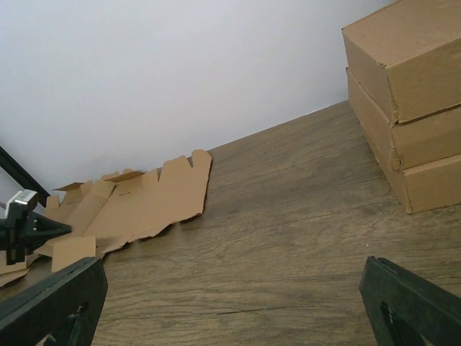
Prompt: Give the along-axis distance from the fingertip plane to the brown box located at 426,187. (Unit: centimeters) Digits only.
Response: 15.6

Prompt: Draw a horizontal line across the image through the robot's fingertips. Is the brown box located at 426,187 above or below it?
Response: above

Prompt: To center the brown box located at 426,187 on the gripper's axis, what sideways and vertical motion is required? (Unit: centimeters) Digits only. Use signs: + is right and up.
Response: [17.7, -4.8]

